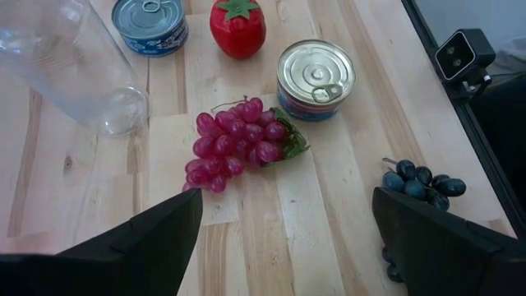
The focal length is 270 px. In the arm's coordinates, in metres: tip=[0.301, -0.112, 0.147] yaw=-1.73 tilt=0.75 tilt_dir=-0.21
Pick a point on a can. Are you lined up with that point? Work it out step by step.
Can: at (316, 75)
Spot straight below the gripper: (268, 234)
Offset right in the image ≈ 0.051 m
Offset up in the image ≈ 0.159 m
Image right, in the arm's axes = (cos(yaw), sin(yaw)) = (cos(-1.73), sin(-1.73)) = (-0.159, -0.987)
Image up, in the arm's axes = (-sin(yaw), cos(yaw)) = (0.987, -0.159)
Move = offset right × image right + offset up × image up = 0.051 × (-0.159, -0.987) + 0.159 × (0.987, -0.159) = (0.149, -0.076) m
Goal = tip + move = (0.301, -0.112) + (0.149, -0.076) = (0.450, -0.188) m
Length of the move = √(0.149² + (-0.076)²) = 0.167 m
Lined up (within 0.02 m)? 0.167 ≥ 0.02, so no
